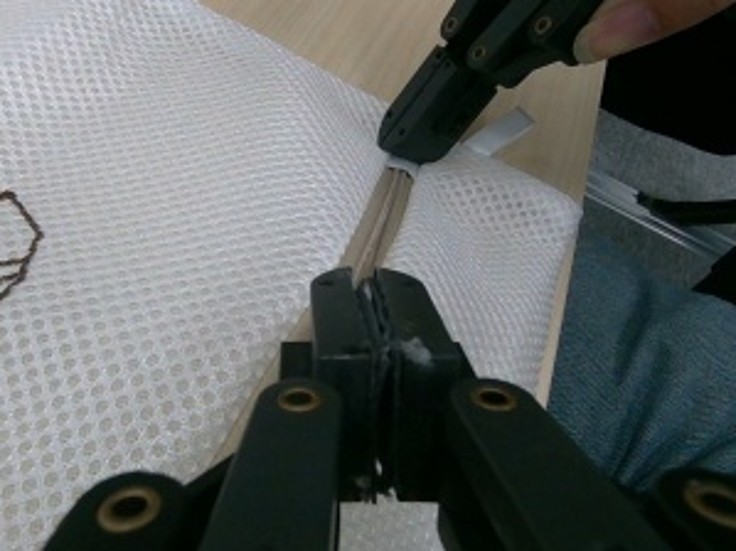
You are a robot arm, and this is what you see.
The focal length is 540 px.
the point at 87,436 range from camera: 127 mm
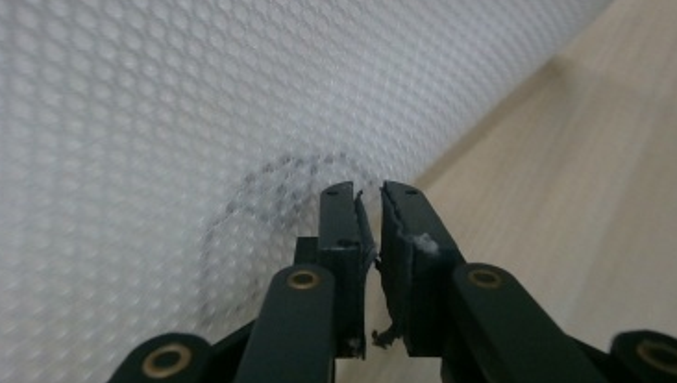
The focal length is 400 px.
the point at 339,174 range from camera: 106 mm
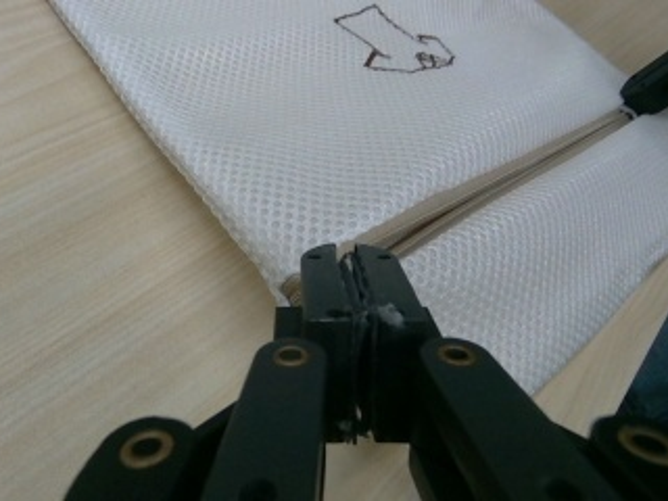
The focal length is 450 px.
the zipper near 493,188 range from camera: 211 mm
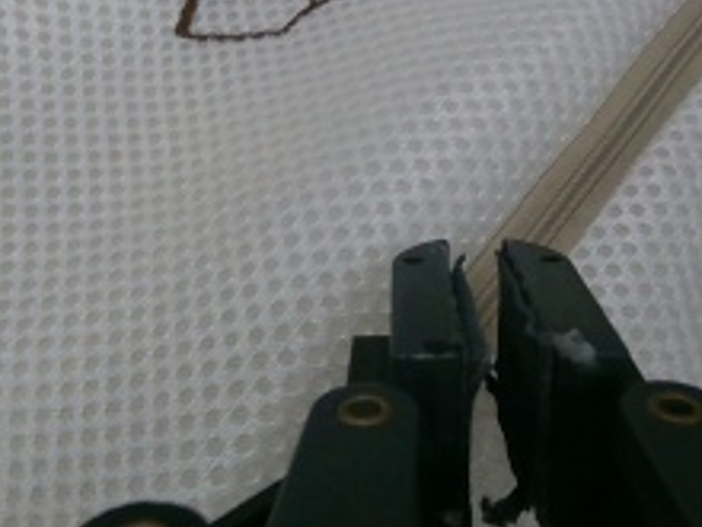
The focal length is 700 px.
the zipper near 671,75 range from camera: 145 mm
